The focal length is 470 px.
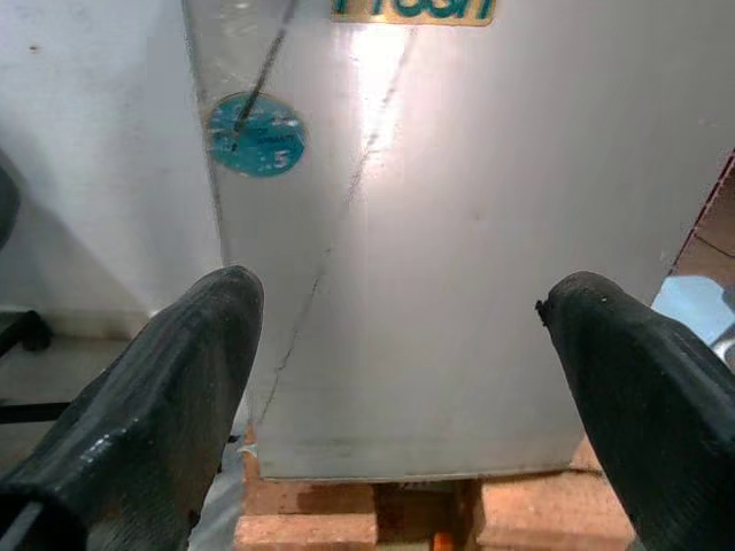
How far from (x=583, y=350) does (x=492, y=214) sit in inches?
13.85

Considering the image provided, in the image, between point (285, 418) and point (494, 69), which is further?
point (285, 418)

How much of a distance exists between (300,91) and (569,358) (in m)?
0.31

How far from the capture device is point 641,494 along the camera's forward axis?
7.3 cm

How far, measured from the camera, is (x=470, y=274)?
0.46 m

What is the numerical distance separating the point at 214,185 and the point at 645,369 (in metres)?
0.38

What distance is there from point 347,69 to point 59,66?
733mm

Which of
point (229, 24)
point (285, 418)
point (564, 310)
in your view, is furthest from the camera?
point (285, 418)

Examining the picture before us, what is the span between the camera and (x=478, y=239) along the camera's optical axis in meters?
0.44

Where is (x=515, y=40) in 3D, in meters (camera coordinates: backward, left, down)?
(-0.341, -0.109, -0.169)

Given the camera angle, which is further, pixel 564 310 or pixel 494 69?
pixel 494 69

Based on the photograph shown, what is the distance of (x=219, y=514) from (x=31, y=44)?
2.910 feet

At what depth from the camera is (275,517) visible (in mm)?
717

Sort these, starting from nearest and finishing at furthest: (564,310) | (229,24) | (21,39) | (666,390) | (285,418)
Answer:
(666,390) → (564,310) → (229,24) → (285,418) → (21,39)

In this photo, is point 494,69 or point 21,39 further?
point 21,39

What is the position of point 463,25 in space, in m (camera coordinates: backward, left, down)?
(-0.332, -0.070, -0.175)

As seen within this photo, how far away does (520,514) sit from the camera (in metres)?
0.66

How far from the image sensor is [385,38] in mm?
333

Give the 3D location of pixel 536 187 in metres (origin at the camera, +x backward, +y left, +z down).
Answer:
(-0.414, -0.152, -0.074)

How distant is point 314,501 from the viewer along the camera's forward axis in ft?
2.41

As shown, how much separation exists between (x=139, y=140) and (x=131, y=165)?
5.6 centimetres

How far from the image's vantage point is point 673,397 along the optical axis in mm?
64

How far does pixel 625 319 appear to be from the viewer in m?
0.08
